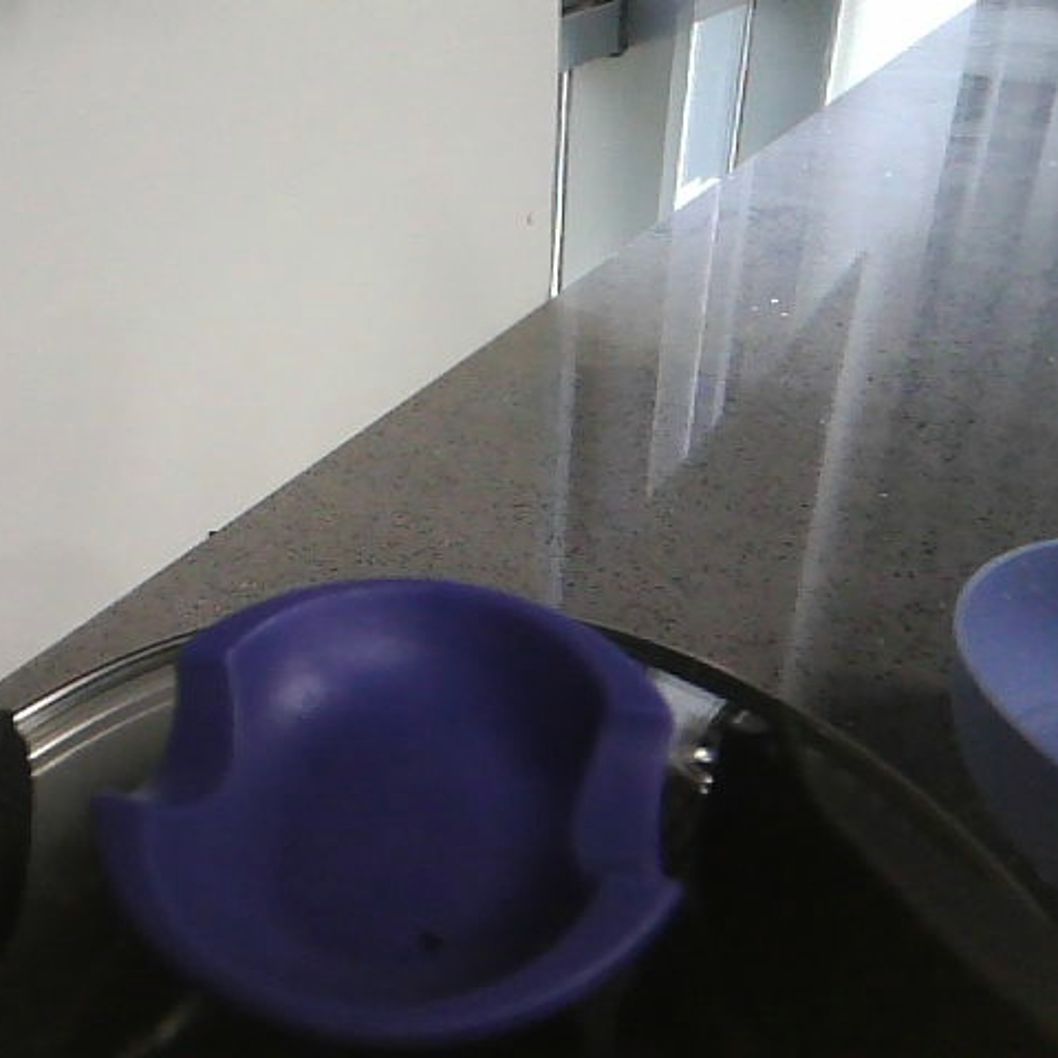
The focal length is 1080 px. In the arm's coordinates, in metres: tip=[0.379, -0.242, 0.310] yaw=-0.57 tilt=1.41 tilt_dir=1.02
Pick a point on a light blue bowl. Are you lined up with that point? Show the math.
Light blue bowl: pixel (1017, 611)
Spot straight below the gripper: (370, 794)
Offset right in the image ≈ 0.204 m
Offset up in the image ≈ 0.207 m
Image right, in the arm's axes = (cos(yaw), sin(yaw)) = (cos(-0.57), sin(-0.57)) = (0.842, -0.540)
Image up, in the arm's axes = (-sin(yaw), cos(yaw)) = (0.540, 0.842)
Move = offset right × image right + offset up × image up = 0.204 × (0.842, -0.540) + 0.207 × (0.540, 0.842) = (0.284, 0.064) m
Target = tip + move = (0.379, -0.242) + (0.284, 0.064) = (0.663, -0.178) m
Distance to move = √(0.284² + 0.064²) = 0.291 m
Lined up (within 0.02 m)? 0.291 ≥ 0.02, so no
